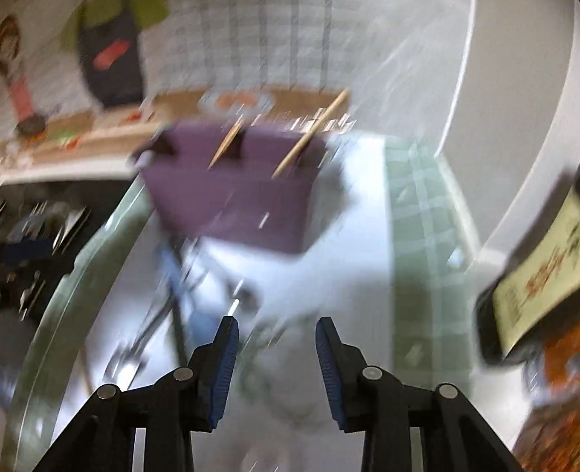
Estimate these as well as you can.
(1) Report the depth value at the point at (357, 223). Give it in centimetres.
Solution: Approximately 31.0 cm
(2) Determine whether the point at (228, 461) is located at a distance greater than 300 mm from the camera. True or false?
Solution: False
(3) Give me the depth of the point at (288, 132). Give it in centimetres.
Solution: Approximately 25.2 cm
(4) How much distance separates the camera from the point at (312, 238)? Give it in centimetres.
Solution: Approximately 29.5 cm
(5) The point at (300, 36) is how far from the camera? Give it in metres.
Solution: Approximately 0.268 m
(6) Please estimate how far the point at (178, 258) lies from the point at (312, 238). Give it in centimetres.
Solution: Approximately 15.3 cm
